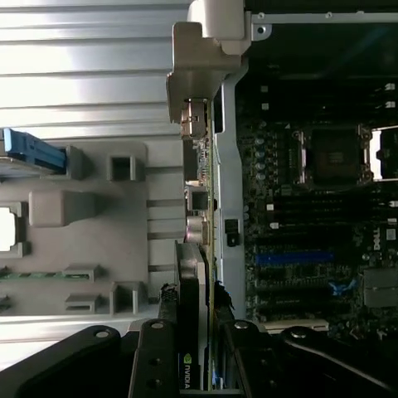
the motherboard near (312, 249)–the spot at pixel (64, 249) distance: 29.7 centimetres
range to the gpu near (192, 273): 14.0 centimetres
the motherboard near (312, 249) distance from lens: 39.7 centimetres
